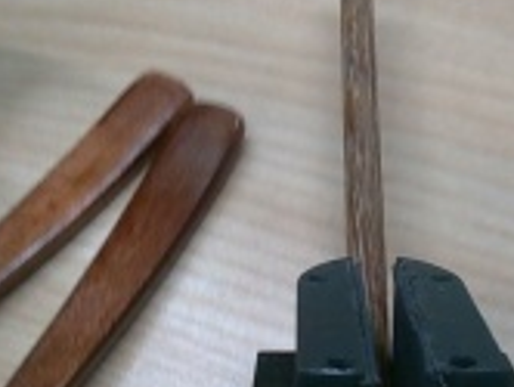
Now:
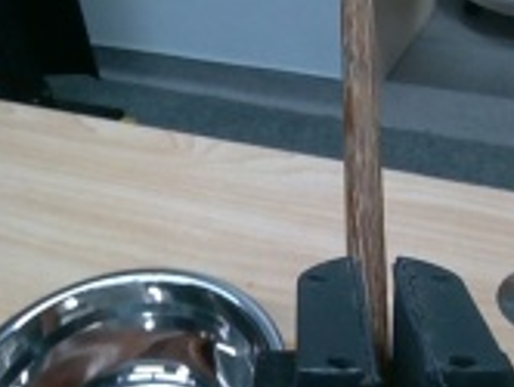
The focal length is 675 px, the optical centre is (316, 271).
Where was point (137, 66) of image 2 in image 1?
out of view
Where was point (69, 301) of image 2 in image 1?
out of view
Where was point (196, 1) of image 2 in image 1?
out of view
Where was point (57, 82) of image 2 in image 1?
out of view
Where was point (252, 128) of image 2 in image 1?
out of view
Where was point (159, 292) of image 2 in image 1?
out of view
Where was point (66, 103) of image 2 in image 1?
out of view
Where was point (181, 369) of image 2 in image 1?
out of view
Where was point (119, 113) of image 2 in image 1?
out of view
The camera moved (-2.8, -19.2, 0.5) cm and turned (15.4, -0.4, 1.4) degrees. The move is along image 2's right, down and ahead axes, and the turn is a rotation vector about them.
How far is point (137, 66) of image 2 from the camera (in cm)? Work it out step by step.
Match in image 1: out of view, so can't triangulate
Depth: about 183.3 cm
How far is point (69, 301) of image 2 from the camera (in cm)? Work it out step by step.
Match in image 1: out of view, so can't triangulate
Depth: about 29.8 cm
